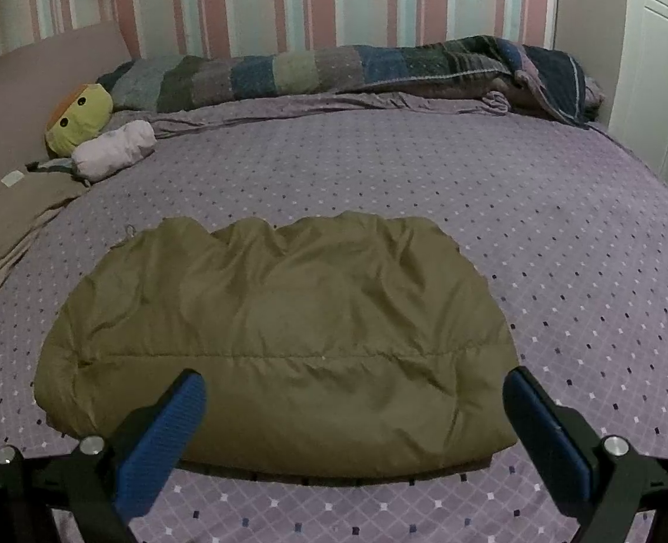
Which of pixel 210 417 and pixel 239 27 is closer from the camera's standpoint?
pixel 210 417

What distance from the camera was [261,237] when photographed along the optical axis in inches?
14.37

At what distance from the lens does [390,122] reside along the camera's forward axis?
1.07m

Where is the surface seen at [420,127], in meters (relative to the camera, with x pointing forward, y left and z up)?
(1.025, -0.264, 0.443)

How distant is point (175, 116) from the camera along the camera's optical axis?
3.813ft

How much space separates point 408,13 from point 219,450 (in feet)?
5.87

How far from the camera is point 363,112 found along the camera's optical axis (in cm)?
115.5

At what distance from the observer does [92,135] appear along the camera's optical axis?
1.05 m

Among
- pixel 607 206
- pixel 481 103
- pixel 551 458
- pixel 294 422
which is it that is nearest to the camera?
pixel 551 458

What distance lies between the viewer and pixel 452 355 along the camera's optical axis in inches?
11.64

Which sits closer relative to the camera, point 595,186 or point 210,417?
point 210,417

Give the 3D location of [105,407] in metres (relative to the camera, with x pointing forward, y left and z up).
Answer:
(0.258, 0.204, -0.121)

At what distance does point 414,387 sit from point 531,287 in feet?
1.08

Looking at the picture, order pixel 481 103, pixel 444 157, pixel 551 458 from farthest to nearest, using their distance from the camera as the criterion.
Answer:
1. pixel 481 103
2. pixel 444 157
3. pixel 551 458

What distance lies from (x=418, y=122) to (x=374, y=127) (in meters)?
0.16

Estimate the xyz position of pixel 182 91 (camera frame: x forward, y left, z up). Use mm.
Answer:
(1178, 590, 685)

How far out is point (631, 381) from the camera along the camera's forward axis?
0.34m

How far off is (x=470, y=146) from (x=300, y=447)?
2.958ft

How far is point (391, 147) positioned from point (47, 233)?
0.95 m

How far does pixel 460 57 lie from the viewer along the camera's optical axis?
1.11 metres

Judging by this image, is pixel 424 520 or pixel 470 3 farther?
pixel 470 3

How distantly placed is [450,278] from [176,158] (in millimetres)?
905

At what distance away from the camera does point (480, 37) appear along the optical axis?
1.21m
